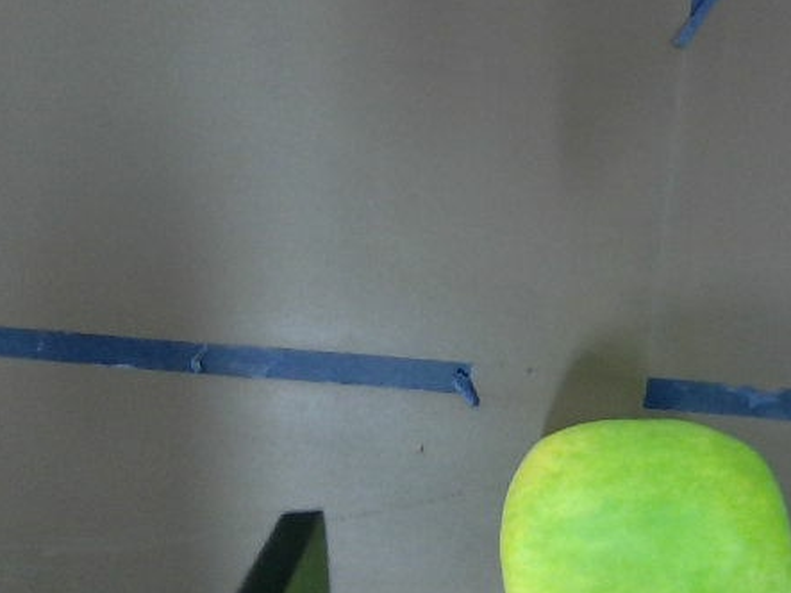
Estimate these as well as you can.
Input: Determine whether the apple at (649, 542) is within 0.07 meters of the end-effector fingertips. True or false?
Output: true
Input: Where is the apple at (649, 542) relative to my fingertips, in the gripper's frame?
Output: right: 0.020 meters, down: 0.021 meters and forward: 0.034 meters
